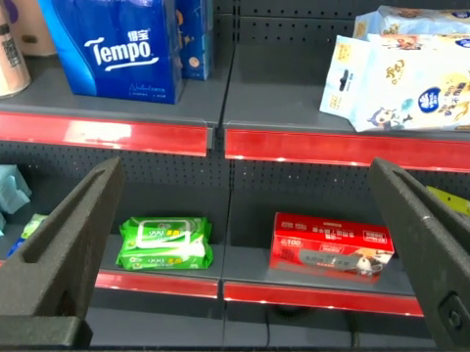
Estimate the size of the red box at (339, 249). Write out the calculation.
Physical size ≈ 23.1 cm
Edge pixels: (273, 240), (390, 256)
Size in pixels = √((390 − 273)² + (256 − 240)²) = 118 px
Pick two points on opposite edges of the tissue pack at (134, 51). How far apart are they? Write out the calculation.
Physical size ≈ 15.8 cm
Edge pixels: (58, 51), (177, 51)
Size in pixels = 177 − 58 = 119 px
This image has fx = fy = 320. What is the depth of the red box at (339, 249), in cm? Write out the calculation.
Depth = focal length × physical size / size in pixels = 320 × 23.1 / 118 = 62.6 cm
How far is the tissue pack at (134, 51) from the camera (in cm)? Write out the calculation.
Depth = focal length × physical size / size in pixels = 320 × 15.8 / 119 = 42.5 cm
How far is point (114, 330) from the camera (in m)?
0.921
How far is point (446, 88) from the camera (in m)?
0.375
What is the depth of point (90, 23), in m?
0.389
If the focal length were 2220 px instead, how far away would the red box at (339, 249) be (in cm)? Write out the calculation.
Depth = focal length × physical size / size in pixels = 2220 × 23.1 / 118 = 434.6 cm
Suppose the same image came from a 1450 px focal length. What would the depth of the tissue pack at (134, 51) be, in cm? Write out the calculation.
Depth = focal length × physical size / size in pixels = 1450 × 15.8 / 119 = 192.5 cm
